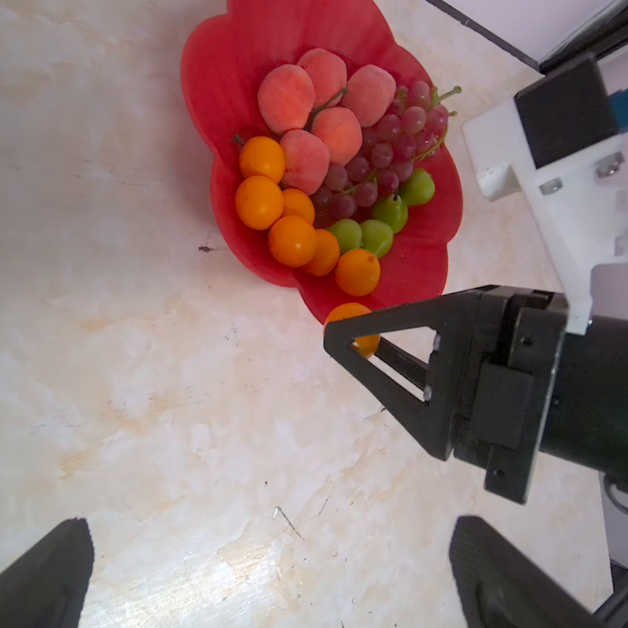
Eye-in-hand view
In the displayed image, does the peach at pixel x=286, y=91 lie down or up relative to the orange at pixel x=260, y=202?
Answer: up
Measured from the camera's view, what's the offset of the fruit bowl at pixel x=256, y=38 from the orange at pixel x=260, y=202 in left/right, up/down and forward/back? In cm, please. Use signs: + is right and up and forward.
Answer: (-0.3, +11.4, +2.1)
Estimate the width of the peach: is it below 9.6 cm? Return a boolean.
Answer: True
